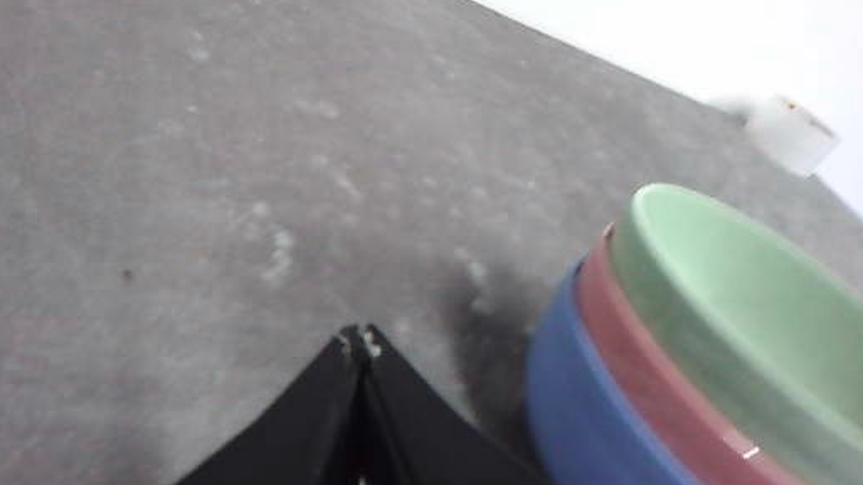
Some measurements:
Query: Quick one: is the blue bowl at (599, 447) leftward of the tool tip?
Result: Nope.
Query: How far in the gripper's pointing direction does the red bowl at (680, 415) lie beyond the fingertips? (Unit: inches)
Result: 3.5 in.
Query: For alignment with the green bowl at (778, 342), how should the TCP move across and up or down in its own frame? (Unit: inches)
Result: 7.6 in to the right, then 4.6 in down.
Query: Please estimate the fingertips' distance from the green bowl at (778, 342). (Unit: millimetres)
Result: 297 mm.
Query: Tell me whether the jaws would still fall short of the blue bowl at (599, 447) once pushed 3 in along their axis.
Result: Yep.
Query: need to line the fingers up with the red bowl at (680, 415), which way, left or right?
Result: Right.
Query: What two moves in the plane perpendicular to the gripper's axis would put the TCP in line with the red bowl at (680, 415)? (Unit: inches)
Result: 4.0 in to the right, then 3.1 in down.
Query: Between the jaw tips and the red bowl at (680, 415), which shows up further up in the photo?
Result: The jaw tips.
